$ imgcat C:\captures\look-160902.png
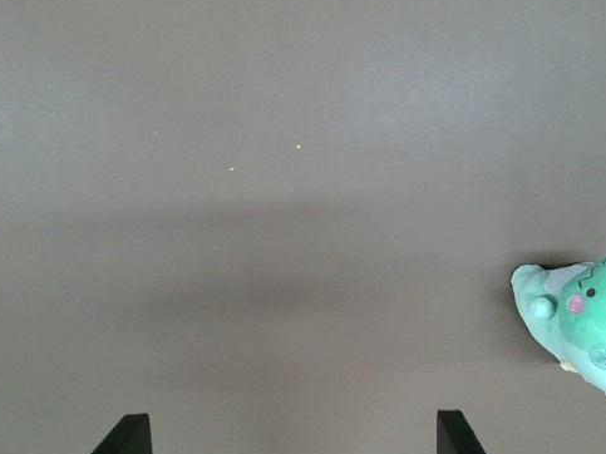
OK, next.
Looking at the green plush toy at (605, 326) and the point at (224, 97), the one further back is the point at (224, 97).
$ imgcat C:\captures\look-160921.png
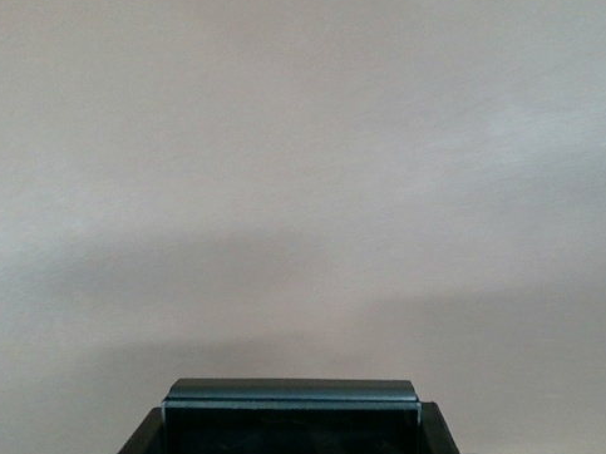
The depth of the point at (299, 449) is 0.133 metres.
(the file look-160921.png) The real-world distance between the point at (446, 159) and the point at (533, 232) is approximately 0.061 metres.
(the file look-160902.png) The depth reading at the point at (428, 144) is 0.545 metres.
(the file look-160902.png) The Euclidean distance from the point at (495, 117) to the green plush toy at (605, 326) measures 0.251 metres.
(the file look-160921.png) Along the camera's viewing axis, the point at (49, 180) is 0.262 metres out.
